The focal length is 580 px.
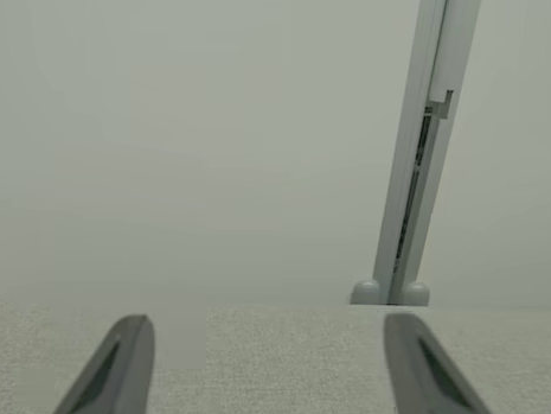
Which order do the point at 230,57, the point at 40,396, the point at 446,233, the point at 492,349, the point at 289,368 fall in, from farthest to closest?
the point at 446,233
the point at 230,57
the point at 492,349
the point at 289,368
the point at 40,396

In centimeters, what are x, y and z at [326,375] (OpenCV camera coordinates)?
(3.2, 10.6, 35.6)

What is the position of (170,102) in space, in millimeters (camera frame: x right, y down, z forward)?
(-129, -125, 731)

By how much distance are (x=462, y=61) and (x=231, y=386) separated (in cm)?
55.8

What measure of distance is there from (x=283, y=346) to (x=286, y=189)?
406 mm

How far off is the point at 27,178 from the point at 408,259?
522 millimetres

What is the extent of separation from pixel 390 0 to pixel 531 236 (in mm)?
382

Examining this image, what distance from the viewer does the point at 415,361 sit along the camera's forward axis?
8.9 cm

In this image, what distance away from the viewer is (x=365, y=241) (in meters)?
0.81

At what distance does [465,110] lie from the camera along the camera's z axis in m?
0.76

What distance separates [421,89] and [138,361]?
28.04 inches

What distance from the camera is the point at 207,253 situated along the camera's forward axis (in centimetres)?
79.7

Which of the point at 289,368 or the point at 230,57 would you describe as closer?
the point at 289,368

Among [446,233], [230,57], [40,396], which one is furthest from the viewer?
[446,233]

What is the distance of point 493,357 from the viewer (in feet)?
1.29

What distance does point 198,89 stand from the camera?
28.66 inches

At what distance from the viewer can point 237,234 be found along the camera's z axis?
0.79 meters

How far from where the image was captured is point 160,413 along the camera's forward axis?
1.007 feet

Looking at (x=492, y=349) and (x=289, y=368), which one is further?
(x=492, y=349)

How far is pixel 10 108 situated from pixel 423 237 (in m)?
0.56

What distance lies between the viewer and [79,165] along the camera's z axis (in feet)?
2.44

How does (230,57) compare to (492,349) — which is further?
(230,57)

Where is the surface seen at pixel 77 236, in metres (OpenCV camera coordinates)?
(-0.263, 0.040, 0.774)
